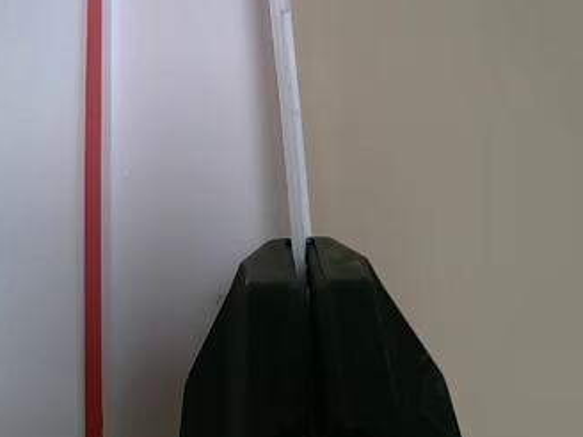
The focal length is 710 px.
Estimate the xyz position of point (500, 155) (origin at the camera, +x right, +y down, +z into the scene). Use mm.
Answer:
(51, -15, 175)

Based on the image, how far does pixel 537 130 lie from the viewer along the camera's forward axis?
17.7cm

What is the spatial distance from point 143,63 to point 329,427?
10.9cm

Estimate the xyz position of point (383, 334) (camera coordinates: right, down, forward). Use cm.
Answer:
(1.2, 1.5, 9.0)

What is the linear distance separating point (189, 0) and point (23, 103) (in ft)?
0.154

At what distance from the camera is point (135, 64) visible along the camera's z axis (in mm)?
161

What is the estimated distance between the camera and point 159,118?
15.6 centimetres

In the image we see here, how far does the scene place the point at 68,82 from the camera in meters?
0.152

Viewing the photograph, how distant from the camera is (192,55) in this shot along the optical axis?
162mm

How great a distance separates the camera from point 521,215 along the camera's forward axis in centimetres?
17.0

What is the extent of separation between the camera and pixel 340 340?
0.088 metres

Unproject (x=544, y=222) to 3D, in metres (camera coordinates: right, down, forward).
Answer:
(0.059, 0.001, 0.169)

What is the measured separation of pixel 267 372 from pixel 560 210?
11.0cm

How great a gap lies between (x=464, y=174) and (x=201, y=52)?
69mm

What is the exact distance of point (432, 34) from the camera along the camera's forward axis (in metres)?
0.186

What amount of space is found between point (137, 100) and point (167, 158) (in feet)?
0.055

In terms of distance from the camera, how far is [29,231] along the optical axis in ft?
0.457

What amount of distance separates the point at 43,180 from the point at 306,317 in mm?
75
